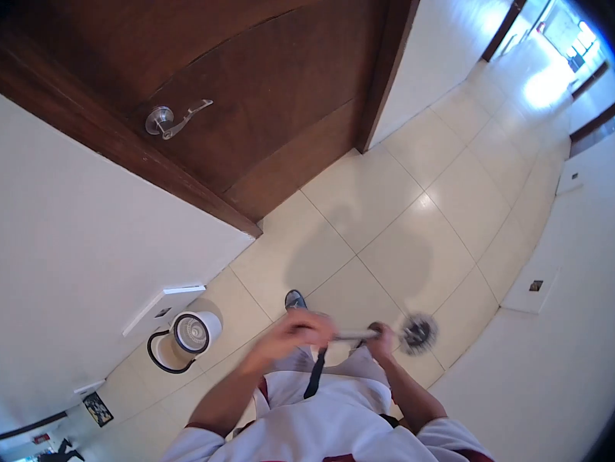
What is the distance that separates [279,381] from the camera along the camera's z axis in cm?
51.6

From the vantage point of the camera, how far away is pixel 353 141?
1.316 meters

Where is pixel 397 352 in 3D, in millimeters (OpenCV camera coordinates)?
(526, 687, 1163)

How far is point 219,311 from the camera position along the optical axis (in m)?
1.243

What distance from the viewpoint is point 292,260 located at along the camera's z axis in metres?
1.266

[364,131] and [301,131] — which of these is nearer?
[301,131]

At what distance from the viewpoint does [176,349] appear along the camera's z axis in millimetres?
1163

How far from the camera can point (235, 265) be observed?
4.162ft

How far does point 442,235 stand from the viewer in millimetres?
1265

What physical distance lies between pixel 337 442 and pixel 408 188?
1343 millimetres

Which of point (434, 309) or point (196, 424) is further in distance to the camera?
point (434, 309)

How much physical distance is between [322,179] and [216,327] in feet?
3.347

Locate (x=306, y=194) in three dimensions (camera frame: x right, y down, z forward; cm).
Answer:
(-0.5, -20.6, 133.1)

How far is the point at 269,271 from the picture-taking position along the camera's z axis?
1247mm

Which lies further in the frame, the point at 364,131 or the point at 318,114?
the point at 364,131

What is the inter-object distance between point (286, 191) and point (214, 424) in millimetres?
1138

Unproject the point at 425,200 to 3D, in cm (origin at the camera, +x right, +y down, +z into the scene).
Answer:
(71.9, -19.1, 130.0)

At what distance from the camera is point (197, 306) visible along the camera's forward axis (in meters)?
1.231

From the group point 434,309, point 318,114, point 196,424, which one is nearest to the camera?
point 196,424

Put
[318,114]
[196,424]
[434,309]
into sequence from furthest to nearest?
[434,309], [318,114], [196,424]

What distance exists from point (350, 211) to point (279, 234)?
1.365 feet

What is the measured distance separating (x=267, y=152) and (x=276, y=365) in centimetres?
69.9

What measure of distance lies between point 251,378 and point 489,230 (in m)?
1.589
